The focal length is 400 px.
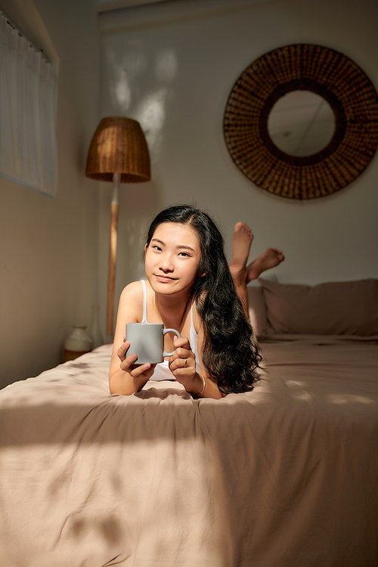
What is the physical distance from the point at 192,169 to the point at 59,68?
1156 millimetres

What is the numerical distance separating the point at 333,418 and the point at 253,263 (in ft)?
4.07

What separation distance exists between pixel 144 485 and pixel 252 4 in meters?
3.35

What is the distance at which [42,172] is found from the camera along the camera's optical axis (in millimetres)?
2361

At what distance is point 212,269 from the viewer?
128cm

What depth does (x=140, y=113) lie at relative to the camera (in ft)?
10.6

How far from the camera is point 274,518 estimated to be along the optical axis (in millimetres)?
905

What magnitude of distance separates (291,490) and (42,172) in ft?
7.00

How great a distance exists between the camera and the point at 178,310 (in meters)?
1.33

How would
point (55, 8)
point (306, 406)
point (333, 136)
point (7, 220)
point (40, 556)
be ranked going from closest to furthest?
1. point (40, 556)
2. point (306, 406)
3. point (7, 220)
4. point (55, 8)
5. point (333, 136)

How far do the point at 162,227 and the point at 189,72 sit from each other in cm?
245

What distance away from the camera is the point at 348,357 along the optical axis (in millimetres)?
1774

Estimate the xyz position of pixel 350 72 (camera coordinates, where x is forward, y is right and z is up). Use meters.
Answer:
(2.89, 1.16, 1.52)

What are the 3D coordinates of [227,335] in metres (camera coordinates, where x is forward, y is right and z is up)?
(1.28, 0.12, -0.17)

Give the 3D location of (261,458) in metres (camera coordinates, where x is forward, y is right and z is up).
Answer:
(0.95, 0.17, -0.42)

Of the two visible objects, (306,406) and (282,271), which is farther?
(282,271)

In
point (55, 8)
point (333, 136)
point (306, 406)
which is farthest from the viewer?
point (333, 136)

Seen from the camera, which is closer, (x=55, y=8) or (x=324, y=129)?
(x=55, y=8)

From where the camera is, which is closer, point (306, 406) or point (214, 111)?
point (306, 406)

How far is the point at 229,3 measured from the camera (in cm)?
301

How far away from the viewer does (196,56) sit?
3.14m

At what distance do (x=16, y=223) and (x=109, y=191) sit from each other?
125cm

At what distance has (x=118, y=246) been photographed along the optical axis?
3254 mm
